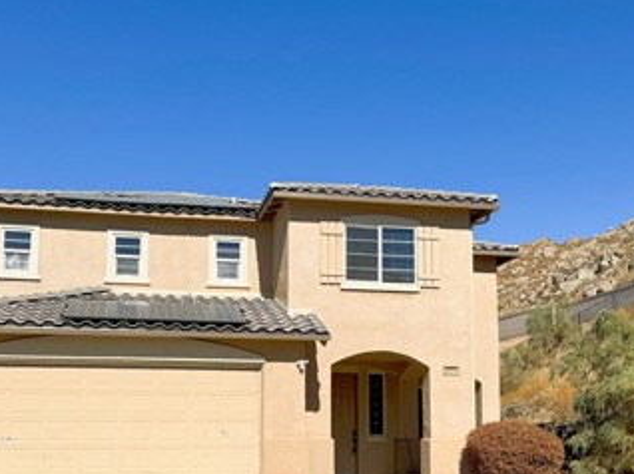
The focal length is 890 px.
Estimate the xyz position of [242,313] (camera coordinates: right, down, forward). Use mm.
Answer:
(-1528, 1576, 18045)

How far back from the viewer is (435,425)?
1887cm

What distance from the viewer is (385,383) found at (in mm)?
21608

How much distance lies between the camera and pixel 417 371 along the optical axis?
20.0 meters

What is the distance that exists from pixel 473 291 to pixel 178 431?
26.0 feet

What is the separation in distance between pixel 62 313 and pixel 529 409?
67.3 ft

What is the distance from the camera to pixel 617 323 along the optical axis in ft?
79.2

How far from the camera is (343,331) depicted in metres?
18.8

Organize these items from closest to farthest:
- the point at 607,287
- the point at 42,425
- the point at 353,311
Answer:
the point at 42,425
the point at 353,311
the point at 607,287

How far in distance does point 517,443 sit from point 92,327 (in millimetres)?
8649

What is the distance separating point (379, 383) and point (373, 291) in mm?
3415

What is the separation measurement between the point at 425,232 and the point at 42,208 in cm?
854

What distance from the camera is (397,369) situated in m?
21.4

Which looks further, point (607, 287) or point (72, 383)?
point (607, 287)

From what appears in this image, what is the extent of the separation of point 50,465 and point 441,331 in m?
8.56

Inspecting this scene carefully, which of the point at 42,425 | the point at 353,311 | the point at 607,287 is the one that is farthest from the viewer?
the point at 607,287

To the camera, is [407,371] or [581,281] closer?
[407,371]

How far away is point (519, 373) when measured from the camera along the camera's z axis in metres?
35.5

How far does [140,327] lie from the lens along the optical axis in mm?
16431

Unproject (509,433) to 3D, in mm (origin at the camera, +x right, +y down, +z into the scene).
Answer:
(3931, 4010, 17851)

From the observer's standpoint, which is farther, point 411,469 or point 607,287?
point 607,287

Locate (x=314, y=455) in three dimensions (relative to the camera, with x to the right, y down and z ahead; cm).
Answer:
(-6, 440, 1756)

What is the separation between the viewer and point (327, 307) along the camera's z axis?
62.0 feet
